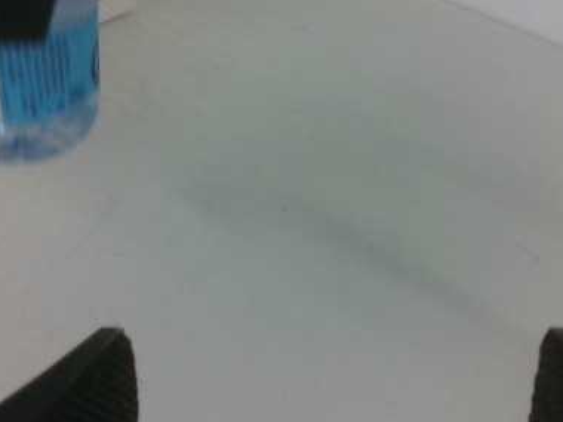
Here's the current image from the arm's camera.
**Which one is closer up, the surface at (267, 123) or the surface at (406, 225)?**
the surface at (406, 225)

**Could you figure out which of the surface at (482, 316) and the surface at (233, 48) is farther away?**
the surface at (233, 48)

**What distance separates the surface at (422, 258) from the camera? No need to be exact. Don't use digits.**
thirty-eight centimetres

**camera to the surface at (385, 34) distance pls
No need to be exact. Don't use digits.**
fifty-six centimetres

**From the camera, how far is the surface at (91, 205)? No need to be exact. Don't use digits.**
forty-one centimetres

